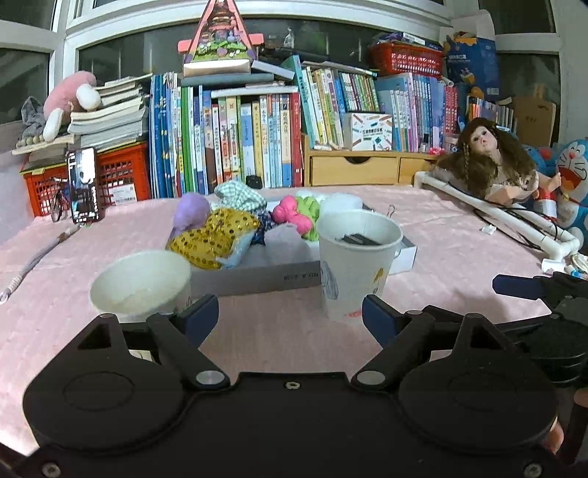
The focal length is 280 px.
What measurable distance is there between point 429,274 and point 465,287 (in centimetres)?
5.0

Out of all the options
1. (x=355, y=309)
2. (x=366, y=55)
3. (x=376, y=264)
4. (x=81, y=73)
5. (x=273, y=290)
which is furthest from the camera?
(x=366, y=55)

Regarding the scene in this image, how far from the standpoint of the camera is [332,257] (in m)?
0.216

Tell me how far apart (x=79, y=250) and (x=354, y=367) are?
43.8 centimetres

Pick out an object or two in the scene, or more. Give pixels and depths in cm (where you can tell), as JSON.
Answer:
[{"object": "purple pompom", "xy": [191, 213], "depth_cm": 32.9}, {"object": "checked cloth", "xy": [239, 195], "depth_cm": 40.8}, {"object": "shallow grey box", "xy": [265, 278], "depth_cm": 27.6}, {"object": "phone", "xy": [83, 186], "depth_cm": 45.4}, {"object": "pink bow", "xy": [292, 217]}, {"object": "green scrunchie", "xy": [309, 206], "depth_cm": 40.3}]

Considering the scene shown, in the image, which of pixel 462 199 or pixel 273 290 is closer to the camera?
pixel 273 290

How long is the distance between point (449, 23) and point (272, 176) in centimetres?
84.9

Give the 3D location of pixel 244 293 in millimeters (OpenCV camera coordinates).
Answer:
(-50, 65, 280)

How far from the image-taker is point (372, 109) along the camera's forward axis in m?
0.669

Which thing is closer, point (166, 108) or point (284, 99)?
point (166, 108)

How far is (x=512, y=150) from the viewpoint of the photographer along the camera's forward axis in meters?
0.431

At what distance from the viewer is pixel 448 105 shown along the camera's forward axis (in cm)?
66.0

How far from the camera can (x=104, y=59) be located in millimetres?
623

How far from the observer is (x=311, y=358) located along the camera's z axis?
20.6cm

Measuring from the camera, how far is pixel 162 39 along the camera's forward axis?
643mm

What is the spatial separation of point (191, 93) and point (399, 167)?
0.545m

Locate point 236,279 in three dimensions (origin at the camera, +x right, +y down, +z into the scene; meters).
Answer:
(-0.056, 0.048, 0.270)

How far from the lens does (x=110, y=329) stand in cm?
7.4
